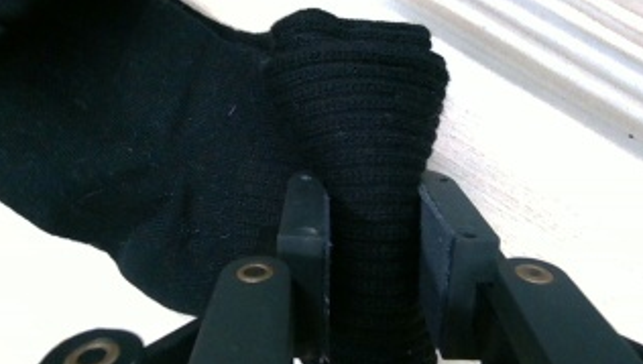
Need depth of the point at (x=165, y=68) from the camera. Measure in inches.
Close to 5.6in.

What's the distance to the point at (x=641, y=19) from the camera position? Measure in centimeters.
About 12.8cm from the camera.

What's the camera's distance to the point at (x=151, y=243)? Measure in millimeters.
It's 128mm away.

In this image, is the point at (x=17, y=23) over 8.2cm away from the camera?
yes

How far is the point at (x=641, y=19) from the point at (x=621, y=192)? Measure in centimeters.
Around 5.2cm.

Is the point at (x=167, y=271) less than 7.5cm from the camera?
no

